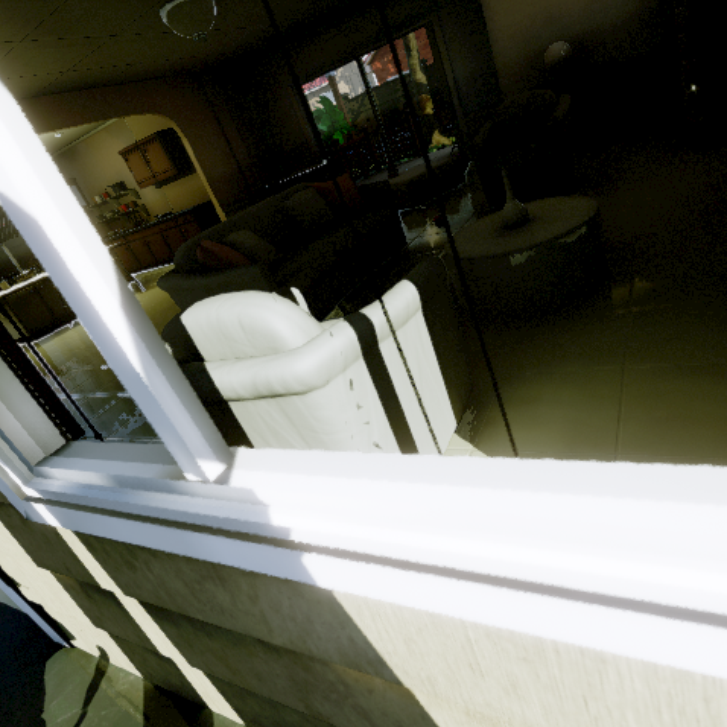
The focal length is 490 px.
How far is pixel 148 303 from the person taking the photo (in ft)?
23.1

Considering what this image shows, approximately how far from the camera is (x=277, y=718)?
1130 millimetres

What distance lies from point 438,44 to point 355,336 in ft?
25.0

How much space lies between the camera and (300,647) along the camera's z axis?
792mm

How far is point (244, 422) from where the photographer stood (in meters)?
1.43

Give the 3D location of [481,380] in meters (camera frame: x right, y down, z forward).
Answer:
(0.54, 0.08, 2.19)

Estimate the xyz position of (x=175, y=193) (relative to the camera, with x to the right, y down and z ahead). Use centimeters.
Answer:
(-373, -341, 980)

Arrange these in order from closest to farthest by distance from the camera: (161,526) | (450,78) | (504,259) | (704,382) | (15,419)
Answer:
(161,526)
(15,419)
(704,382)
(504,259)
(450,78)

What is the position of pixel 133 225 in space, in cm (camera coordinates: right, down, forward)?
(-490, -296, 1057)

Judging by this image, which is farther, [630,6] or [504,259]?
[630,6]

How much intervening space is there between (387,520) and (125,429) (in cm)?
314

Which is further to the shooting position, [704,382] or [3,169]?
[704,382]

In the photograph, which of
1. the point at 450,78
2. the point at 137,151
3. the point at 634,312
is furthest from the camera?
the point at 137,151

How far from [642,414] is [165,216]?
9797mm

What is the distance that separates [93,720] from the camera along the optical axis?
1467 mm

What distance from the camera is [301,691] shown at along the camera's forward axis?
3.05 ft

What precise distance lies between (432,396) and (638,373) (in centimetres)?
84

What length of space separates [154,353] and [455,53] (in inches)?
321

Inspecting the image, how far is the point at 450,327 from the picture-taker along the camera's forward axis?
1.82 metres

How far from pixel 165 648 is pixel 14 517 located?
463 mm

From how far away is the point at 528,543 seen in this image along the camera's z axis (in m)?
0.45

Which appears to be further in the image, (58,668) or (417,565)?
(58,668)

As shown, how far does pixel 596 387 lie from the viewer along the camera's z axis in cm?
185
